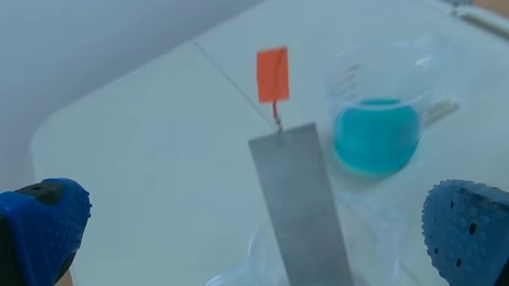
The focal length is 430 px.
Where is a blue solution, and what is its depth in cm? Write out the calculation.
Location: (376, 140)
Opposite edges: (334, 136), (418, 136)
Span in the image = 418 - 334 = 84 px
True span ≈ 7.3 cm
Distance from the camera = focal length * true span / span in the image = 430 * 7.3 / 84 = 37.4 cm
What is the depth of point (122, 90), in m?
0.611
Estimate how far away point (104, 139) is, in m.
0.548
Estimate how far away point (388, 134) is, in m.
0.370
